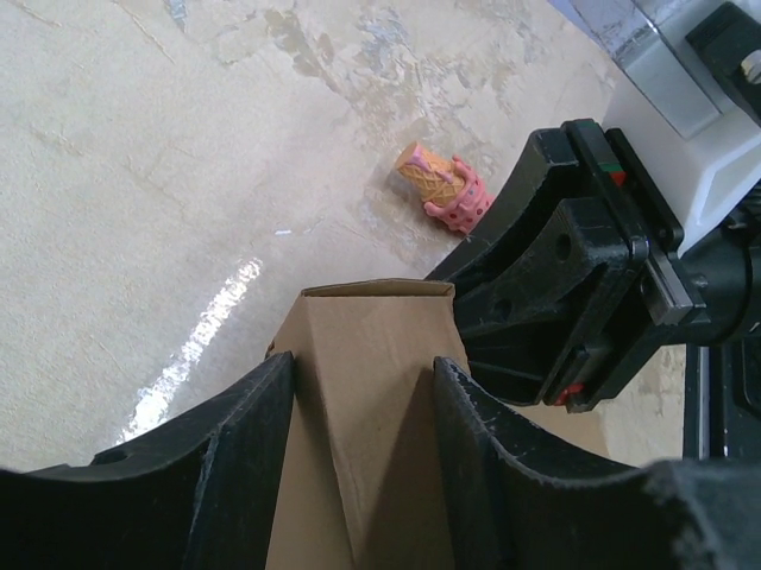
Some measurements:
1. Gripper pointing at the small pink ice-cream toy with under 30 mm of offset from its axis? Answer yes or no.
no
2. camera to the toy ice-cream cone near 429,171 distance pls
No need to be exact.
282 mm
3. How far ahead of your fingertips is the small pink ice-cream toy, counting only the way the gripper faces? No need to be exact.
151 mm
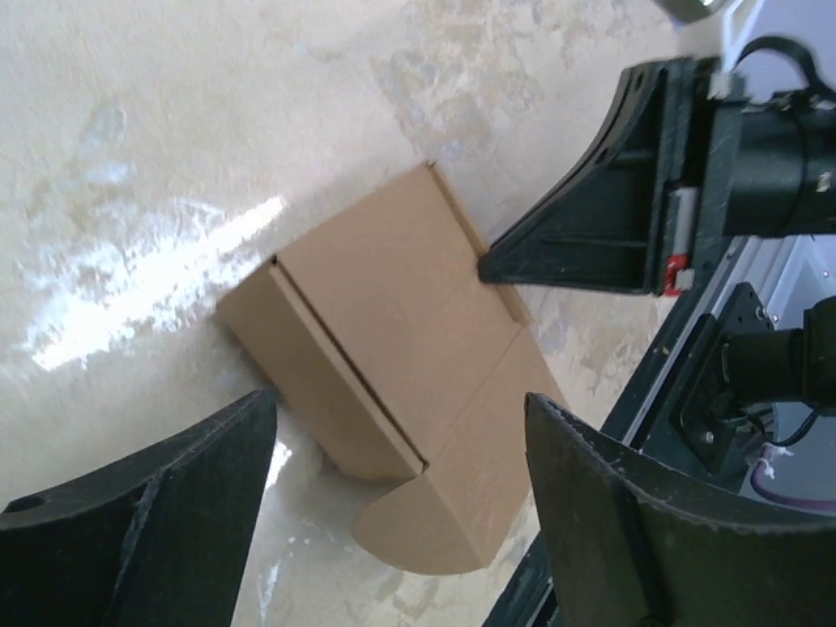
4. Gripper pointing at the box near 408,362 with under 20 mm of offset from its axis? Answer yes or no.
no
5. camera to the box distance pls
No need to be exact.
216 mm
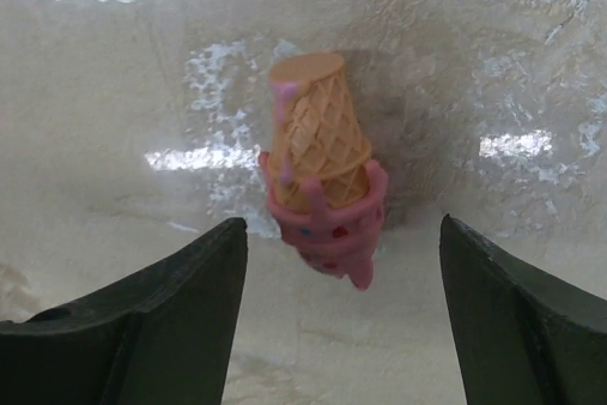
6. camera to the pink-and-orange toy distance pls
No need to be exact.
128 mm
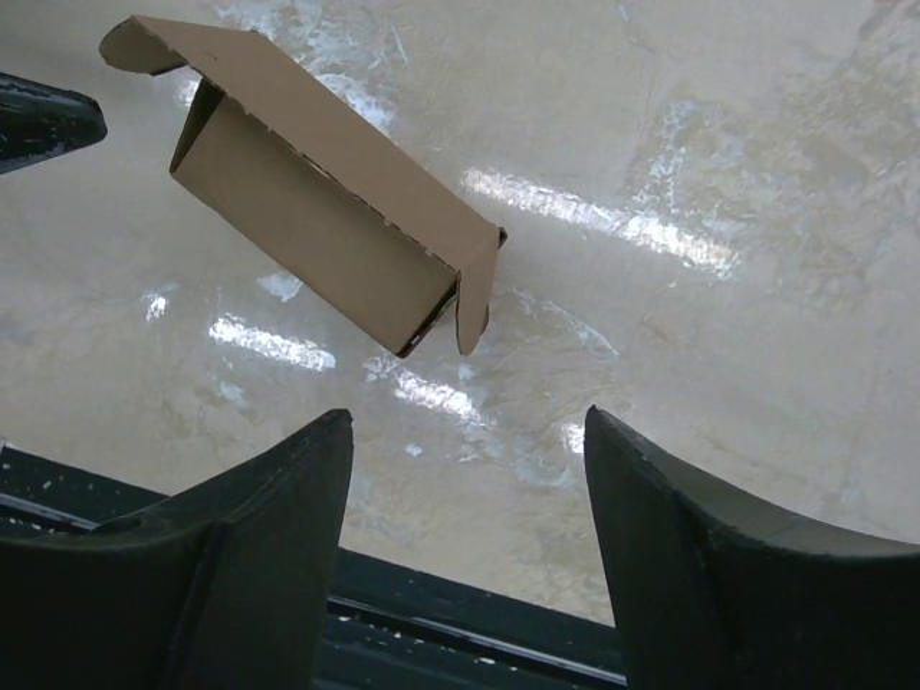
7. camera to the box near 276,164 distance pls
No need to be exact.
200 mm
